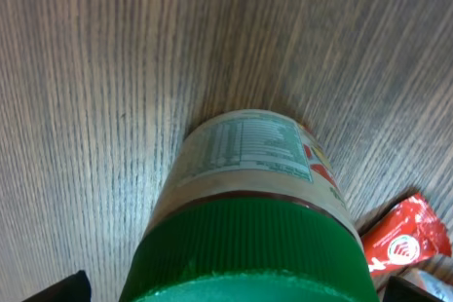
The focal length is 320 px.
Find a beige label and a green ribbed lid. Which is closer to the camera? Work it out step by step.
Beige label: at (251, 151), depth ≈ 9.4 cm
Green ribbed lid: at (249, 281), depth ≈ 5.9 cm
Depths: 5.9 < 9.4
Answer: green ribbed lid
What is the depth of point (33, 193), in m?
0.16
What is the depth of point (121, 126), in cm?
13.4
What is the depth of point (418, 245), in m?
0.15
